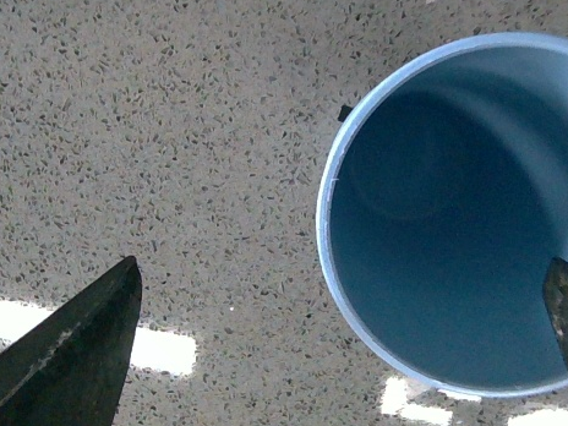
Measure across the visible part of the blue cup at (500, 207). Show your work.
Real size ≈ 7.6 cm
Edges: (500, 33), (500, 396)
Apparent size = 396 − 33 = 363 px
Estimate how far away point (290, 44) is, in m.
0.203
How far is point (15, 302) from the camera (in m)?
0.220
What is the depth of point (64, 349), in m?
0.071
